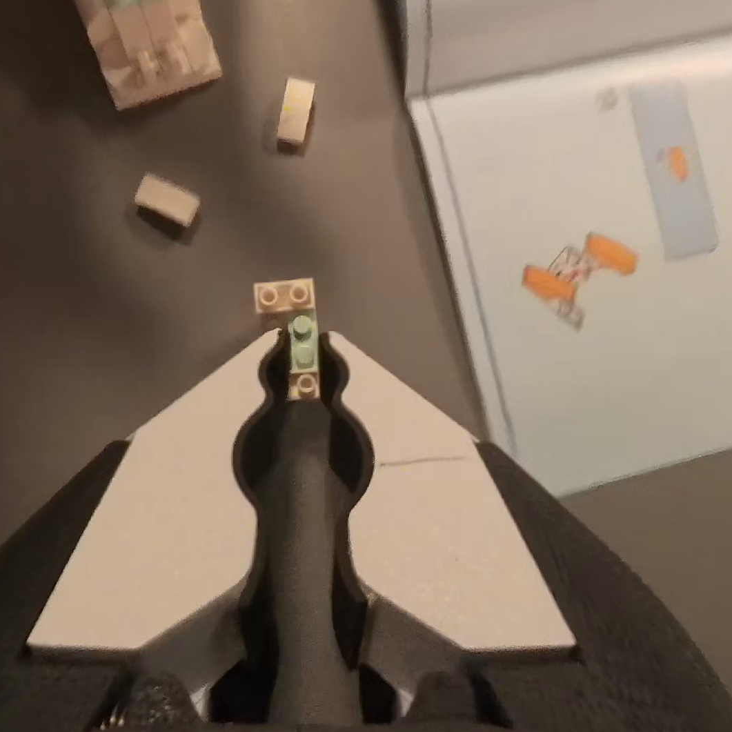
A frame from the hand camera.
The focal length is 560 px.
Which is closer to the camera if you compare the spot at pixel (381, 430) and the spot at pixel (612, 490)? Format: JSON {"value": "spot at pixel (381, 430)"}
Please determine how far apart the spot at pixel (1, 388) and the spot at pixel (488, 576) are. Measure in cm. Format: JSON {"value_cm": 13.9}
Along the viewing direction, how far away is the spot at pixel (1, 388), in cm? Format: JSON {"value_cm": 14.5}
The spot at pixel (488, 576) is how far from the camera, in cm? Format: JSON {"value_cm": 7.4}
